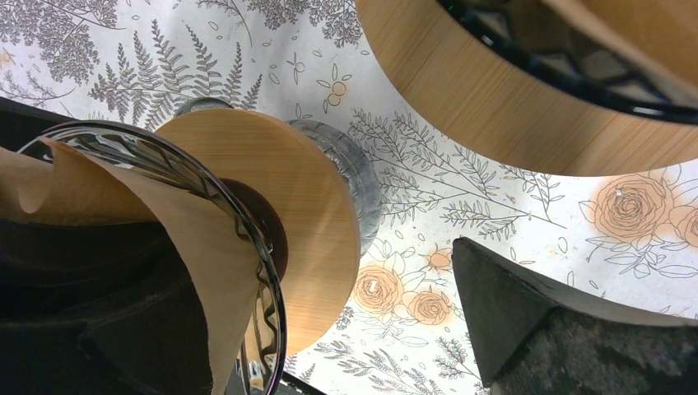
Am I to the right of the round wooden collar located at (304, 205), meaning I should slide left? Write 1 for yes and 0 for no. 1
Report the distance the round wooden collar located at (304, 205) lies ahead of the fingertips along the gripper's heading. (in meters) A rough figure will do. 0.01
